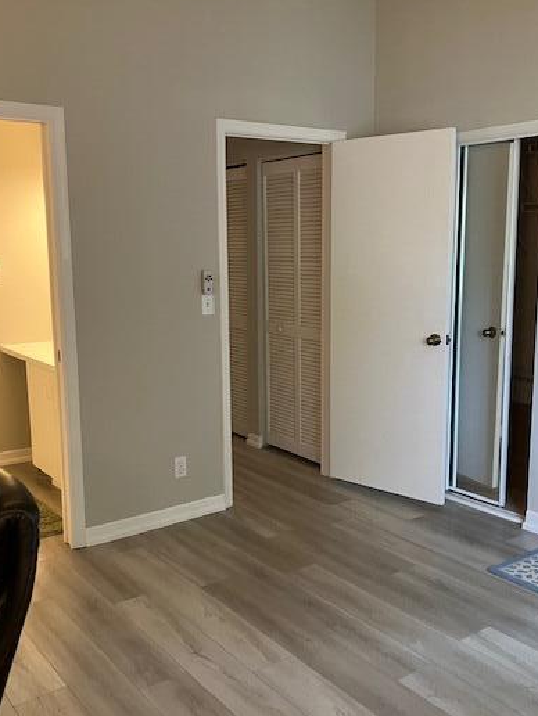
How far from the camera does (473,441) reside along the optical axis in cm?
420

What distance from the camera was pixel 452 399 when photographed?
424cm

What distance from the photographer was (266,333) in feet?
17.5

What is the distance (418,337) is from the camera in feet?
13.4

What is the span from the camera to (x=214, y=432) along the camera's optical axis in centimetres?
409

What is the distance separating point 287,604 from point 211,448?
120 cm

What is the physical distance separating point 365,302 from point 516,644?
6.92 ft

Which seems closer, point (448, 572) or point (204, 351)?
point (448, 572)

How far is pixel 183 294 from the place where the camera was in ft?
12.7

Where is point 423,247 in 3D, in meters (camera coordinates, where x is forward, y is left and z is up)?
(4.00, -0.84, 0.60)

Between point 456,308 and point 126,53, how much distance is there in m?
2.19

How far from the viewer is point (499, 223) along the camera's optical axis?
389 centimetres

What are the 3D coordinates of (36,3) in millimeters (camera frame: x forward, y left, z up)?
(3242, 1018, 1556)

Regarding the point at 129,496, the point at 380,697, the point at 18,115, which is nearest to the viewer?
the point at 380,697

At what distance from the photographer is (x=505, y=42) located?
3707mm

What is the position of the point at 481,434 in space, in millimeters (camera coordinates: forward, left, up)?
(4141, -1198, -429)

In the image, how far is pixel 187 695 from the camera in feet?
8.14

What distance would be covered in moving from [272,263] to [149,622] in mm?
2826

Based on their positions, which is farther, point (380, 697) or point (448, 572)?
point (448, 572)

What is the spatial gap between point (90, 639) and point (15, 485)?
1649 mm

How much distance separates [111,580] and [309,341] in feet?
7.14

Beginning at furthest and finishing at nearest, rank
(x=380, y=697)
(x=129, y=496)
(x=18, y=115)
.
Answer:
(x=129, y=496)
(x=18, y=115)
(x=380, y=697)

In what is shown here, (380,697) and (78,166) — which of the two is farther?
(78,166)
